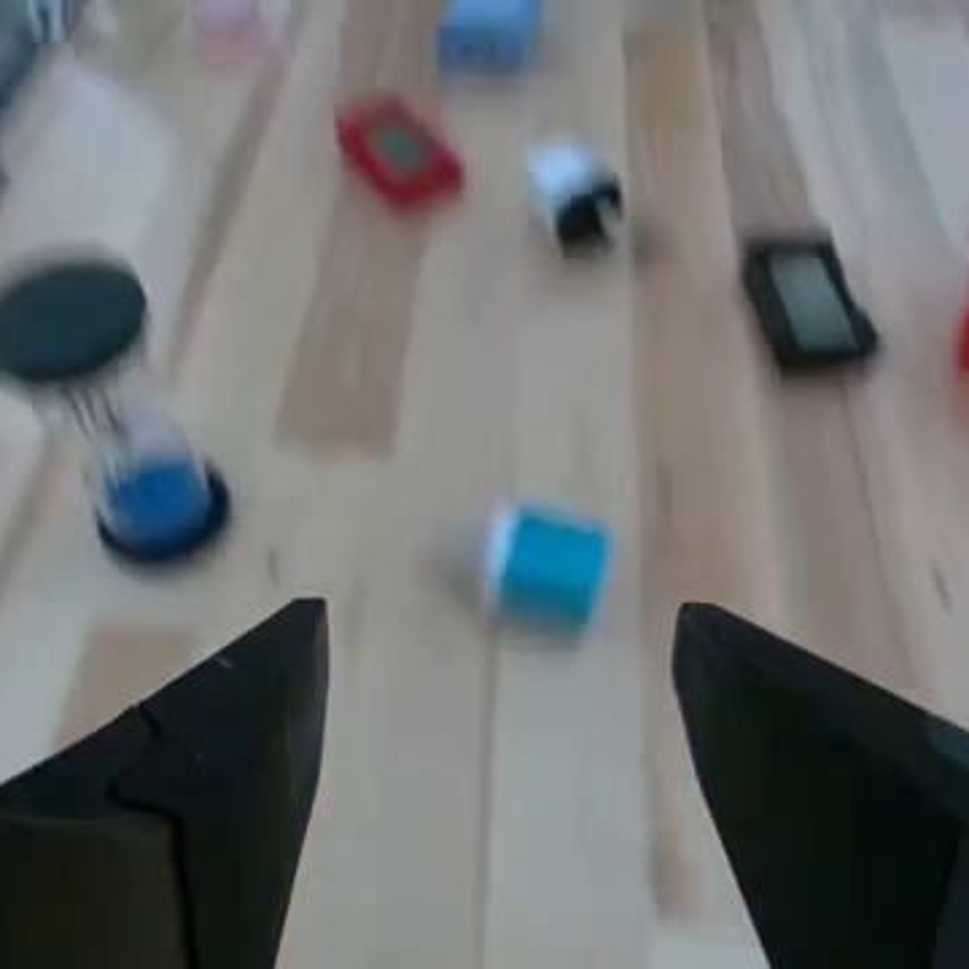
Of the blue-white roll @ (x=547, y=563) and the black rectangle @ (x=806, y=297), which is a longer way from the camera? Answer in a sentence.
Between the blue-white roll @ (x=547, y=563) and the black rectangle @ (x=806, y=297), the object deeper in the scene is the black rectangle.
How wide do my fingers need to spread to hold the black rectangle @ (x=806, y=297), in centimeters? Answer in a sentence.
The black rectangle @ (x=806, y=297) is approximately 3.7 centimeters in width.
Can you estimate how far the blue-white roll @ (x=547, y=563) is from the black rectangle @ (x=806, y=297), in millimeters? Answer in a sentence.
The straight-line distance between the black rectangle @ (x=806, y=297) and the blue-white roll @ (x=547, y=563) is 165 millimeters.
